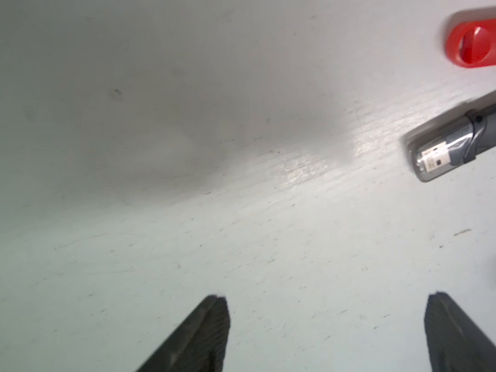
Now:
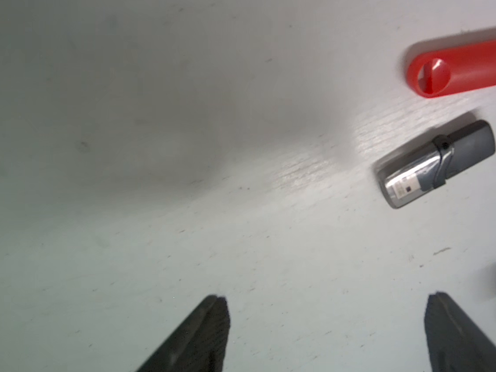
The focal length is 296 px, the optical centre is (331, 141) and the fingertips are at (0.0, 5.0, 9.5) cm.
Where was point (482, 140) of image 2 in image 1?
out of view
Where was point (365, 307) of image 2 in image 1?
[382, 287]
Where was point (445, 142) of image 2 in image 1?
[479, 115]
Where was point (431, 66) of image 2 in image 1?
[473, 34]
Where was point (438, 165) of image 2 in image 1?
[470, 139]
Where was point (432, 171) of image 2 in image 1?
[463, 146]
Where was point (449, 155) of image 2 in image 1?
[481, 130]
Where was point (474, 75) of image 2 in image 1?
out of view
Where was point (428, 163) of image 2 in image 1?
[460, 137]
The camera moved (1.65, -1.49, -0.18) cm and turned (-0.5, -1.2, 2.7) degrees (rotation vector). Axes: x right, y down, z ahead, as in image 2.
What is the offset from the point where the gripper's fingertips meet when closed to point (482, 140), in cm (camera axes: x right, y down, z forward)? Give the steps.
In image 1: out of view, so can't triangulate
Depth ≈ 13.0 cm
Right of the camera = (x − centre x) × depth ÷ focal length = (482 − 331) × 13.0 ÷ 296 = 6.6 cm
Down from the camera = (y − centre y) × depth ÷ focal length = (140 − 141) × 13.0 ÷ 296 = 0.0 cm
From the fingertips = (right, down, depth) − fingertips = (6.6, 0.0, 13.0) − (0.0, 5.0, 9.5) = (6.6, -5.0, 3.5) cm
If I closed now, would that point be between the fingertips? no
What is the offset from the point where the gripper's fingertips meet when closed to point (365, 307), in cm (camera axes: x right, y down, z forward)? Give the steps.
In image 1: (382, 287)
Lens distortion: small
With the camera's turn undone = (382, 287) rotated by (0.5, 1.2, -2.7) degrees = (395, 282)
Parallax in x = 395 − 365 = 30 px
Pixels from centre = 395 − 331 = 64 px
Depth = (focal length × move right − pixels from centre × move ahead) ÷ parallax = (296 × 1.65 − 64 × (-0.18)) ÷ 30 = (488.4 − (-11.52)) ÷ 30 = 499.92 ÷ 30 = 16.7 cm
Right of the camera ≈ 1.9 cm
Down from the camera ≈ 8.8 cm
From the fingertips = (right, down, depth) − fingertips = (1.9, 8.8, 16.7) − (0.0, 5.0, 9.5) = (1.9, 3.8, 7.2) cm
If I closed now, would that point be between the fingertips? no
